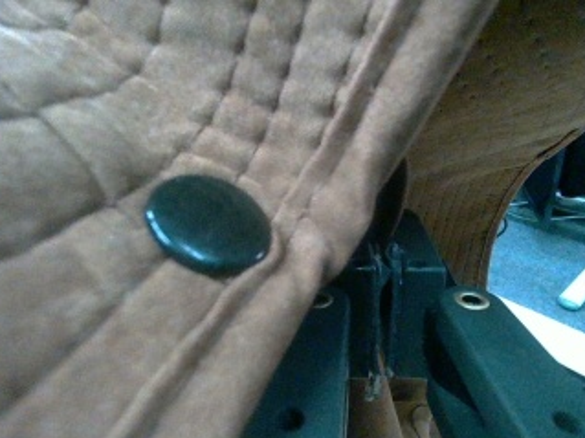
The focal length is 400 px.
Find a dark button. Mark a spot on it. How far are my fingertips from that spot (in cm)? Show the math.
Where the fingertips would meet: pixel (362, 242), depth ≈ 11.2 cm
Dark button: pixel (233, 237), depth ≈ 6.1 cm
Ahead = object depth - fingertip depth = 6.1 - 11.2 = -5.1 cm
Right of the fingertips ≈ -2.4 cm
Down from the fingertips ≈ -0.4 cm
Total distance = √(ahead² + right² + down²) = √((-5.1)² + (-2.4)² + (-0.4)²) = 5.7 cm
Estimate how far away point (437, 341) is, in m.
0.073
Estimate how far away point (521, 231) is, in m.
1.822
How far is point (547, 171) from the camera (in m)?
1.570
